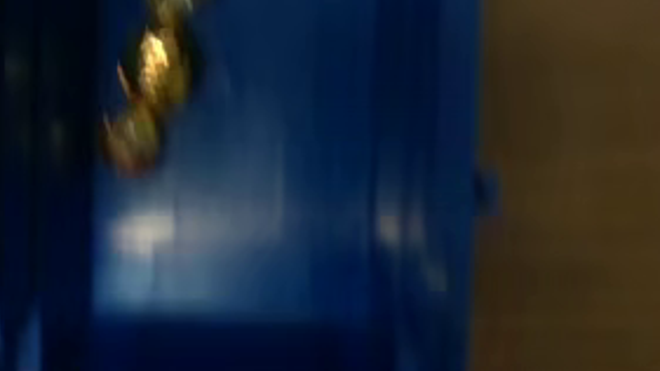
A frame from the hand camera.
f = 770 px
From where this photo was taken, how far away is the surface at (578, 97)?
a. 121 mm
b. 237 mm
b. 237 mm
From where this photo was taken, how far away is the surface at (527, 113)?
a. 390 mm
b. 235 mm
b. 235 mm
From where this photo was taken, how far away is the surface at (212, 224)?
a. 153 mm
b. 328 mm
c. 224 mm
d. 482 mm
c. 224 mm
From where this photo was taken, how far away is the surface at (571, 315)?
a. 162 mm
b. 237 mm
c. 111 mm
b. 237 mm
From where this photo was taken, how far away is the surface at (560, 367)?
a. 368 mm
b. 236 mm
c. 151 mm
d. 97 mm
b. 236 mm
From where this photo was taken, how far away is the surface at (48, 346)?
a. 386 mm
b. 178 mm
b. 178 mm
